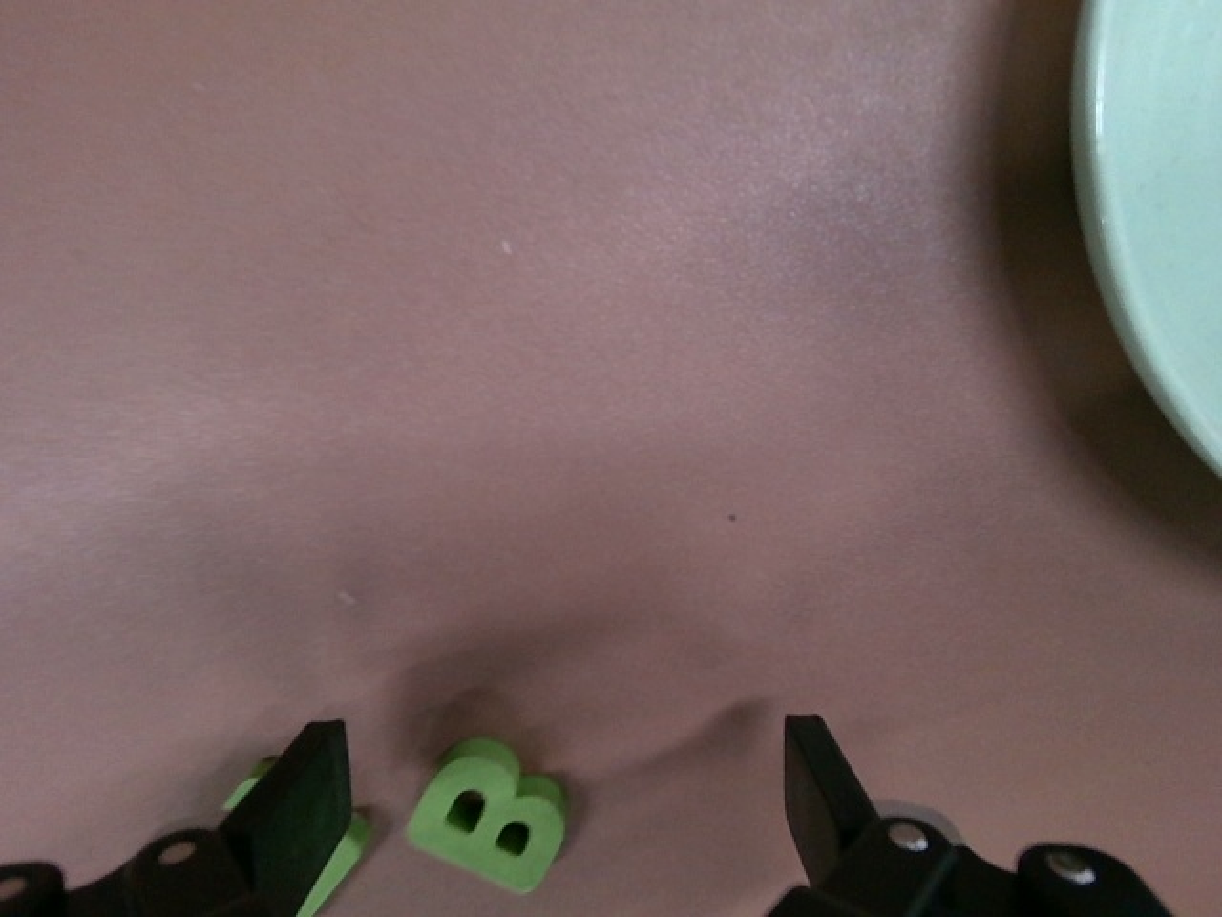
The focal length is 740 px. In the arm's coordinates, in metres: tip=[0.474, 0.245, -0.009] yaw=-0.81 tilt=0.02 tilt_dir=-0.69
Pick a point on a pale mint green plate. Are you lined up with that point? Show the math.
Pale mint green plate: at (1148, 81)
Spot straight below the gripper: (566, 730)
Gap right in the image ≈ 0.105 m
Gap up in the image ≈ 0.128 m
Image right, in the arm's axes = (cos(yaw), sin(yaw)) = (cos(-0.81), sin(-0.81)) = (0.689, -0.724)
Image up, in the arm's axes = (-sin(yaw), cos(yaw)) = (0.724, 0.689)
Move = gap right · image right + gap up · image up = 0.105 · (0.689, -0.724) + 0.128 · (0.724, 0.689) = (0.165, 0.012) m
Goal = tip + move = (0.474, 0.245) + (0.165, 0.012) = (0.639, 0.257) m
Length of the move = √(0.165² + 0.012²) = 0.165 m
Lined up (within 0.02 m)? 0.165 ≥ 0.02, so no
